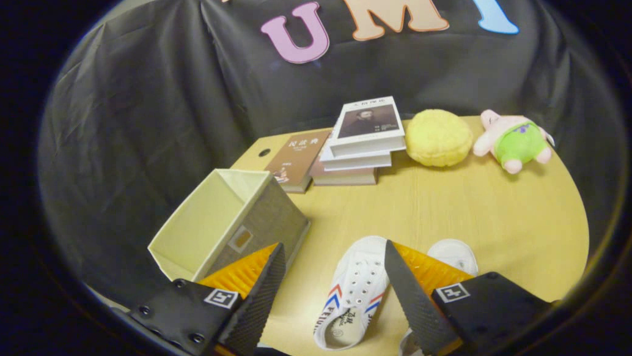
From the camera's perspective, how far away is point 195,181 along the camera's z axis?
86.6 centimetres

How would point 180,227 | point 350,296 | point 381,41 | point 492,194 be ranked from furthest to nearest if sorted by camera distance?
point 381,41, point 180,227, point 492,194, point 350,296

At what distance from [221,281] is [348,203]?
0.35m

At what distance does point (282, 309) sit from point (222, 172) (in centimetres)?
33.5

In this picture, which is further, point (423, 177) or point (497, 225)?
point (423, 177)

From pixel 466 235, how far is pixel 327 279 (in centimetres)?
24.6

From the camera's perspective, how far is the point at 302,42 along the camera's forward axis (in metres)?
0.65

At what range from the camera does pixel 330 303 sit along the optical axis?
0.738 ft

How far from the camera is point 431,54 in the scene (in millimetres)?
482

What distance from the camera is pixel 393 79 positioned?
2.054 feet

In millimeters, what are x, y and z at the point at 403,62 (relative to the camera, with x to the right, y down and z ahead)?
(303, -476, 557)

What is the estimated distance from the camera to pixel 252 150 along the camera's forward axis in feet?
3.03

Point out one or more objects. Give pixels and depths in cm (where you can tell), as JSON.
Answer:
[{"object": "wooden table", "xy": [490, 216], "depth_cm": 24.3}, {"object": "storage box", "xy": [227, 225]}]

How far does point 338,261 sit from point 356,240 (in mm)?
55

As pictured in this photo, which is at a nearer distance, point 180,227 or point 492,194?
point 492,194

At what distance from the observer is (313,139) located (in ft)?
2.13

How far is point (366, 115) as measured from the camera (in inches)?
19.53

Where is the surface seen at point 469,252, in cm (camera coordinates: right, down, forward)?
(21.2, 12.7, 20.4)
